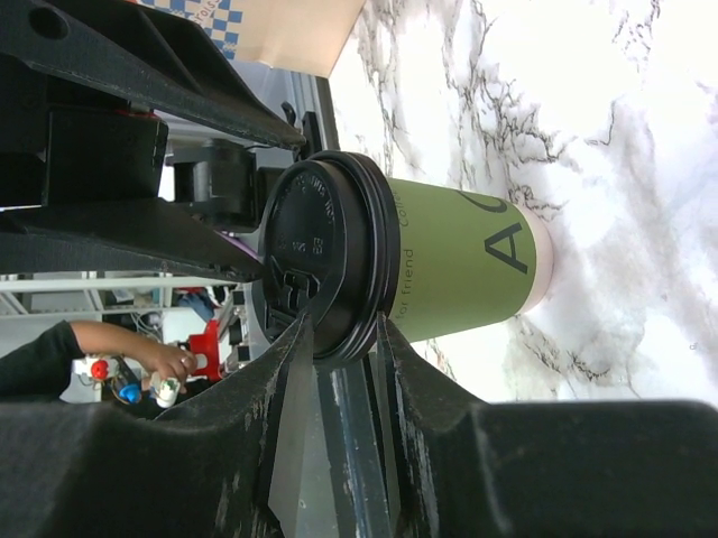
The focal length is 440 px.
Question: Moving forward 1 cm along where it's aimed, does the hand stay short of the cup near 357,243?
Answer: Yep

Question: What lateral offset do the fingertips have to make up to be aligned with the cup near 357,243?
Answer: It's 0.5 cm to the right.

